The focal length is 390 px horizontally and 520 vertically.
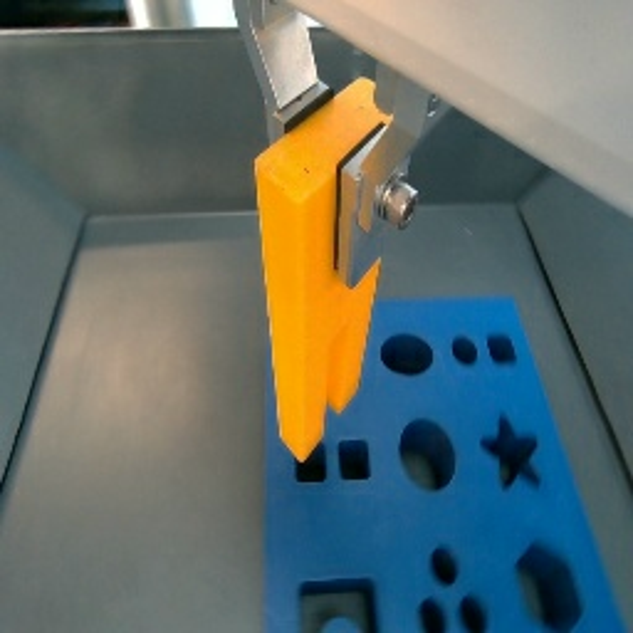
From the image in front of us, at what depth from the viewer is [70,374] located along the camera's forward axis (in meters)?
0.37

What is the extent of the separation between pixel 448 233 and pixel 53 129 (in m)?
0.45

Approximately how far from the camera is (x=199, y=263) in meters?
0.44

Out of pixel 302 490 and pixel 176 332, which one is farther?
pixel 176 332

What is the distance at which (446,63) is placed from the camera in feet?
0.23

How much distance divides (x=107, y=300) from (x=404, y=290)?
0.32 metres

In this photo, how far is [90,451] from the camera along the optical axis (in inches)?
13.28

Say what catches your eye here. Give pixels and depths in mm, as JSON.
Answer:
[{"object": "bar", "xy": [310, 297], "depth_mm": 141}]

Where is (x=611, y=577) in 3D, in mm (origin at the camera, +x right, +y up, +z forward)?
(237, -154, 301)

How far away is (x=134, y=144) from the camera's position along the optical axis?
16.62 inches

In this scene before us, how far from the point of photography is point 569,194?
42.6cm

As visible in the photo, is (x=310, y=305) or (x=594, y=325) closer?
(x=310, y=305)

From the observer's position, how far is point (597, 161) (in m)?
0.06

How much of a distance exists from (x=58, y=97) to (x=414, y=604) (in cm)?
47.0

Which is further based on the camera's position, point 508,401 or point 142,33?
point 142,33

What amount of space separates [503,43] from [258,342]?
34.3cm

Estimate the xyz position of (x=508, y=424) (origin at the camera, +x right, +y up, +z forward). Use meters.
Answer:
(0.159, -0.065, 0.306)

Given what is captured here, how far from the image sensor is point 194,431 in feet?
1.14
